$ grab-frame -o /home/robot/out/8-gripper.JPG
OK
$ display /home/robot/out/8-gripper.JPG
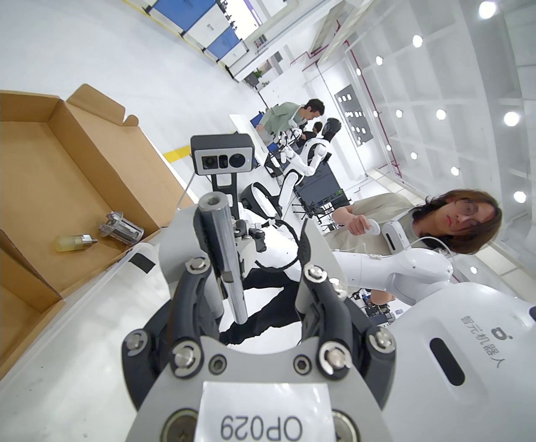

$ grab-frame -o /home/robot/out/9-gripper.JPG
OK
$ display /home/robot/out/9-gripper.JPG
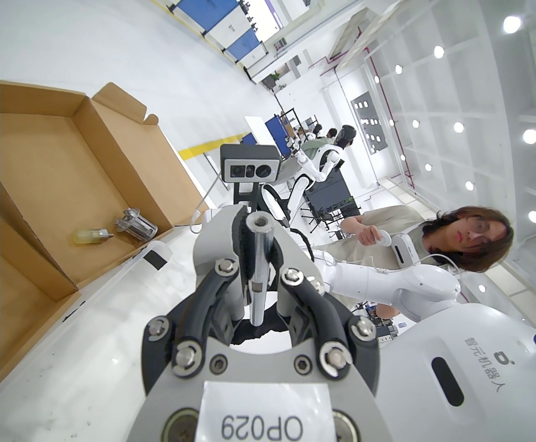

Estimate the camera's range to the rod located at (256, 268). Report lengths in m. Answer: ~0.12 meters
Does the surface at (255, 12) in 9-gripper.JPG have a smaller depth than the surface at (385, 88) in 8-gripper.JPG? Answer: Yes
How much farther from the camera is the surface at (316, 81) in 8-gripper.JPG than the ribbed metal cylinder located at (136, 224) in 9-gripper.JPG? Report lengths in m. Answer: 6.15 meters
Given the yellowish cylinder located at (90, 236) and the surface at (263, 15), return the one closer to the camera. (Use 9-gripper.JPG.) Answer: The yellowish cylinder located at (90, 236)
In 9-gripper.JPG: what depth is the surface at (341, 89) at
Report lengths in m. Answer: ~6.44 meters
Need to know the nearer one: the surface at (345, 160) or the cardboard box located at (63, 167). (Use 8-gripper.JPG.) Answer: The cardboard box located at (63, 167)
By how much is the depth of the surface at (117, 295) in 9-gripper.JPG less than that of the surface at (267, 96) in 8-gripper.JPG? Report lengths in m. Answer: 6.51 meters
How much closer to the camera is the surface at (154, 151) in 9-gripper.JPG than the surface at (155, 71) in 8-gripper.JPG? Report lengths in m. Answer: 1.80 meters
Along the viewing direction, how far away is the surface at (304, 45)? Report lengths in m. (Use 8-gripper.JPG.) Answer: ~6.14 meters
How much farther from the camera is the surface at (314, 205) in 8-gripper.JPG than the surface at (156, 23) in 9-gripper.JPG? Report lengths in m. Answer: 2.28 meters
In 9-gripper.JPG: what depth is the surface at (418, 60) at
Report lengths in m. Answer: ~4.13 meters
